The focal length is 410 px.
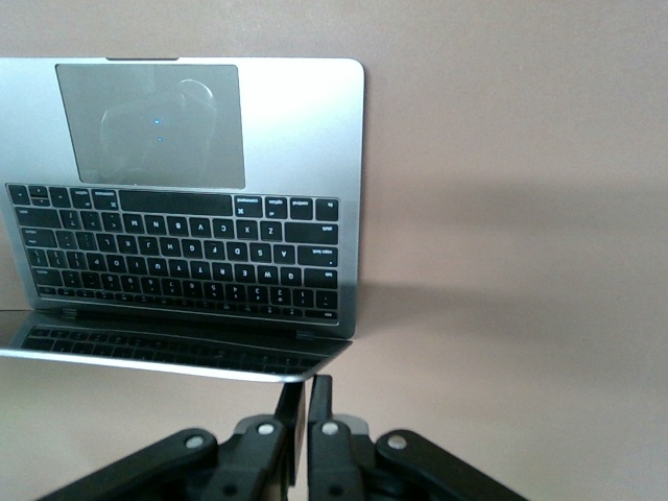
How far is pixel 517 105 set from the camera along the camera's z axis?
261 mm

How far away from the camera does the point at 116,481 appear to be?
0.093 m

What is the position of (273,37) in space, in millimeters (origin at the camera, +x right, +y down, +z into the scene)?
(-42, -143, 266)

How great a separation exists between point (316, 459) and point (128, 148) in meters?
0.282

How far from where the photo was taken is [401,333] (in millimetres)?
335

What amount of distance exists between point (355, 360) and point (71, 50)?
0.322 meters

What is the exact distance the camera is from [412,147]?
28.0 centimetres

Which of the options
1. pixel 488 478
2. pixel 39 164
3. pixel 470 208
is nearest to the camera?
pixel 488 478

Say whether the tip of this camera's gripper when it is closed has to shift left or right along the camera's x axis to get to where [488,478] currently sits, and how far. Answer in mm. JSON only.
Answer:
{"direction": "right", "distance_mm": 47}

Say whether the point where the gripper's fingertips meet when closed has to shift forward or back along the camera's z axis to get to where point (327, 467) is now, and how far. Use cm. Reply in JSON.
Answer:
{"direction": "back", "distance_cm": 6.9}

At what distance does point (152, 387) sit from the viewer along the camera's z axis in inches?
15.60

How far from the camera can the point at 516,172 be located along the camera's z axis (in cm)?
27.7

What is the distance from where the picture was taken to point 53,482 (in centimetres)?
47.4

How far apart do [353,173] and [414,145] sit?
0.047 meters

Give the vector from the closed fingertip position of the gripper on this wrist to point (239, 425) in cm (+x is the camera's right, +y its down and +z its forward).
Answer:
(-1.8, -0.8, -4.4)

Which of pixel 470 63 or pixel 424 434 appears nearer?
pixel 470 63

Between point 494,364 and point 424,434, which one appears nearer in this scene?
point 494,364

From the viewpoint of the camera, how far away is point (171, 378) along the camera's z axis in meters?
0.388

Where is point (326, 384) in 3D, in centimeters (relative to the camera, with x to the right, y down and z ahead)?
(-0.4, 4.8, 14.6)

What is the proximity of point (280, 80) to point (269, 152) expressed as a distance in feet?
0.159

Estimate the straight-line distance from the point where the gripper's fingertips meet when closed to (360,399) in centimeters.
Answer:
21.8

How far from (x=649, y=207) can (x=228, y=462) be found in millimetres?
308

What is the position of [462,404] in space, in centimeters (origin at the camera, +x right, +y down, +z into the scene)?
(11.1, 13.4, 35.3)

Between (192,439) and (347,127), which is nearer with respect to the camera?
(192,439)

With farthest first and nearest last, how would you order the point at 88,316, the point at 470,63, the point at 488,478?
the point at 88,316
the point at 470,63
the point at 488,478

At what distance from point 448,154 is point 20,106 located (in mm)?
319

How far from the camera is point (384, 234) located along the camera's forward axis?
0.306 metres
